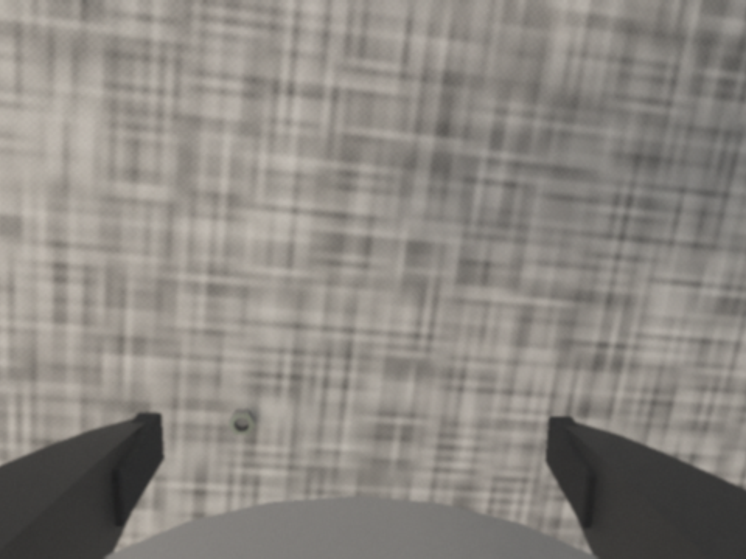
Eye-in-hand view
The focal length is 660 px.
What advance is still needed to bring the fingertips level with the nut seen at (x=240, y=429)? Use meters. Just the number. 0.117
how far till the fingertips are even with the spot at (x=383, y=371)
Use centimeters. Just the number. 12.5
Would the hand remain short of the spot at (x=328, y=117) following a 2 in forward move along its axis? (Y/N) Y
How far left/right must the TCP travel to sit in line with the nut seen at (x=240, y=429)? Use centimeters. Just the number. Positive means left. 5.0
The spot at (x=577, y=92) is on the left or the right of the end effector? right
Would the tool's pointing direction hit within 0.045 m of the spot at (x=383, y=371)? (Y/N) Y
